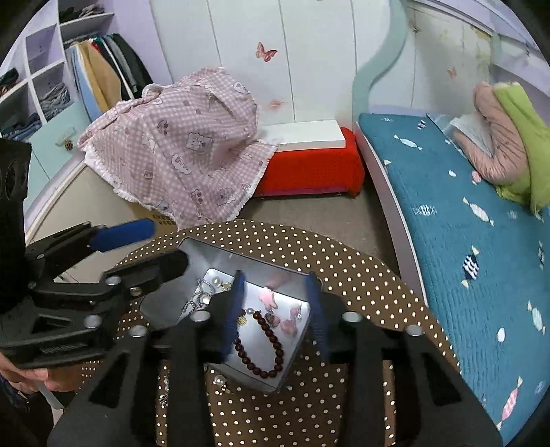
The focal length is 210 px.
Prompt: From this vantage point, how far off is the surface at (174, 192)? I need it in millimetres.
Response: 714 millimetres

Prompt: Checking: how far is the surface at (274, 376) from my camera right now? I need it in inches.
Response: 6.2 inches

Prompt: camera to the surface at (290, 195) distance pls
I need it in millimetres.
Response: 1364 millimetres

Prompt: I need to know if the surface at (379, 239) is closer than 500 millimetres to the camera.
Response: No

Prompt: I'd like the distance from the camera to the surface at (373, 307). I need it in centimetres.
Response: 18.9 centimetres

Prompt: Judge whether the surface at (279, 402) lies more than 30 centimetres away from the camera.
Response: No

